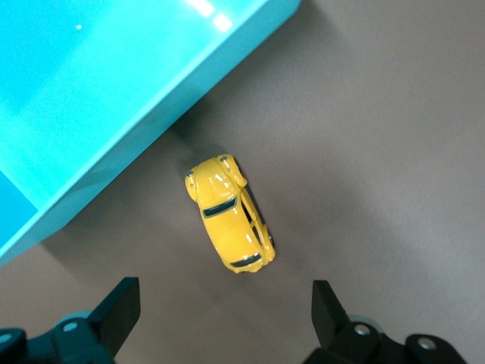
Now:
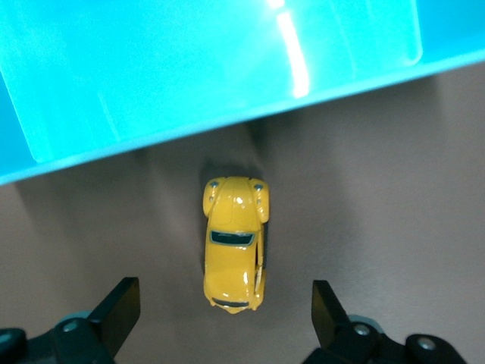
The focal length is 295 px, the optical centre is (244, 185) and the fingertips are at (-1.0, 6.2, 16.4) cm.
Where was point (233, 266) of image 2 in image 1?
[231, 229]
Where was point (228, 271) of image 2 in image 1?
[229, 234]
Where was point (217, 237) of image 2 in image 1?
[209, 212]
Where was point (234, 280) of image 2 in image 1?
[240, 241]
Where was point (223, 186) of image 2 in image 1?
[197, 171]
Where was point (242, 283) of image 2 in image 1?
[247, 241]
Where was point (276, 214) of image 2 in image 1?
[252, 176]
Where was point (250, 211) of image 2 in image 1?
[225, 180]
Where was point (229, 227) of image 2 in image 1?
[215, 201]
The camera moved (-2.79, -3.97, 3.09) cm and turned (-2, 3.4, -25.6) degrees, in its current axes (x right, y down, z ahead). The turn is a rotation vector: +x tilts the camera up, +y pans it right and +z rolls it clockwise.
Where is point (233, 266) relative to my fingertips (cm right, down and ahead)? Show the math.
Match in image 1: (231, 229)
Lens distortion: small
Without the rotation = (231, 229) rotated by (2, -3.4, 25.6) degrees = (199, 205)
Shift in y = 205 - 266 = -61 px
Pixels from centre = 205 - 185 = 20 px
Depth = (focal length * move down - pixels from centre * move ahead) / shift = (295 * (-3.97) - 20 * 3.09) / (-61) = (-1171.15 - 61.8) / (-61) = -1232.95 / (-61) = 20.2 cm
Right of the camera = (x - centre x) * depth / focal length = (233 - 244) * 20.2 / 295 = -0.8 cm
Down from the camera = (y - centre y) * depth / focal length = (266 - 185) * 20.2 / 295 = 5.5 cm
Offset = (right, down, depth) - fingertips = (-0.8, 5.5, 20.2) - (-1.0, 6.2, 16.4) = (0.2, -0.7, 3.8) cm
Would the fingertips close on that exact spot? no
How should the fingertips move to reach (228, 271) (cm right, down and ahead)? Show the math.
Match in image 1: (229, 234)
Lens distortion: small
Without the rotation = (229, 234) rotated by (2, -3.4, 25.6) degrees = (195, 209)
Shift in y = 209 - 271 = -62 px
Pixels from centre = 209 - 185 = 24 px
Depth = (focal length * move down - pixels from centre * move ahead) / shift = (295 * (-3.97) - 24 * 3.09) / (-62) = (-1171.15 - 74.16) / (-62) = -1245.31 / (-62) = 20.1 cm
Right of the camera = (x - centre x) * depth / focal length = (228 - 244) * 20.1 / 295 = -1.1 cm
Down from the camera = (y - centre y) * depth / focal length = (271 - 185) * 20.1 / 295 = 5.9 cm
Offset = (right, down, depth) - fingertips = (-1.1, 5.9, 20.1) - (-1.0, 6.2, 16.4) = (-0.1, -0.3, 3.7) cm
Would the fingertips close on that exact spot? no
